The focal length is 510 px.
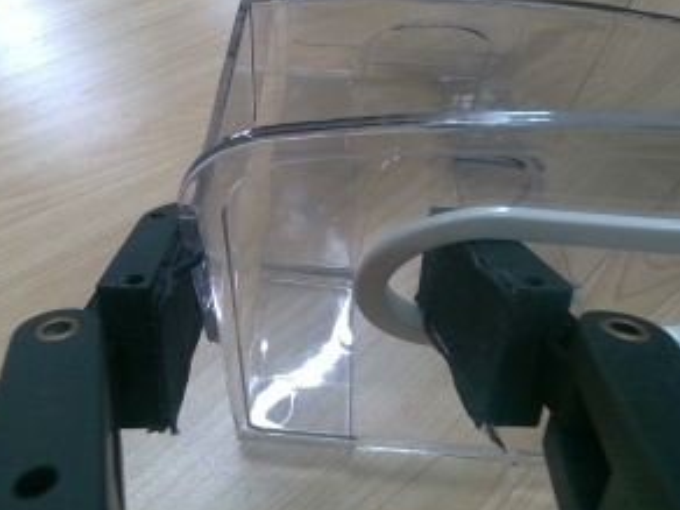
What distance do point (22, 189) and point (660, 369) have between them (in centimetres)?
27.3

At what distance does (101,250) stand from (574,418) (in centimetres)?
21.0

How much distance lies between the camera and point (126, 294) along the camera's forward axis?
0.242 feet

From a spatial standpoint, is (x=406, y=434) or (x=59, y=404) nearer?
(x=59, y=404)

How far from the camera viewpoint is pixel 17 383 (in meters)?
0.06

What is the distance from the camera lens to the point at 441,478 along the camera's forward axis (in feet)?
0.61

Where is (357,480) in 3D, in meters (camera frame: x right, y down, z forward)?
(0.006, 0.080, 0.182)

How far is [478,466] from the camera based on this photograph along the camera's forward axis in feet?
0.62

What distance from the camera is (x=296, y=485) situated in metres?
0.18

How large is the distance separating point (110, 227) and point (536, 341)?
0.21 meters

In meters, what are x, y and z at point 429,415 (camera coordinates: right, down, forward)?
(0.034, 0.062, 0.199)

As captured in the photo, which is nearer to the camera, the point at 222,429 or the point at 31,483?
the point at 31,483

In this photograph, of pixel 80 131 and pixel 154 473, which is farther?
pixel 80 131

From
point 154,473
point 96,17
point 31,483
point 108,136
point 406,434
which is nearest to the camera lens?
point 31,483

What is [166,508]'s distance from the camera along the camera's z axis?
16.7 cm

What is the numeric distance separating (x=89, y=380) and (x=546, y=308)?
0.07 meters

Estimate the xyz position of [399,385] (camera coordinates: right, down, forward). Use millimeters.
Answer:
(23, 52, 205)

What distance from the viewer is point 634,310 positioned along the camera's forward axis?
0.24m

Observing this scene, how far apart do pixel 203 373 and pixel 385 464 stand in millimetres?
77

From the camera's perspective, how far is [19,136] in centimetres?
26.6

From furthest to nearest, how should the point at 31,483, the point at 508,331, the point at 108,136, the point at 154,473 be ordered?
the point at 108,136 > the point at 154,473 > the point at 508,331 > the point at 31,483

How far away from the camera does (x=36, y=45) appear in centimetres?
32.1

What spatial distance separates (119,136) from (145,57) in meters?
0.08
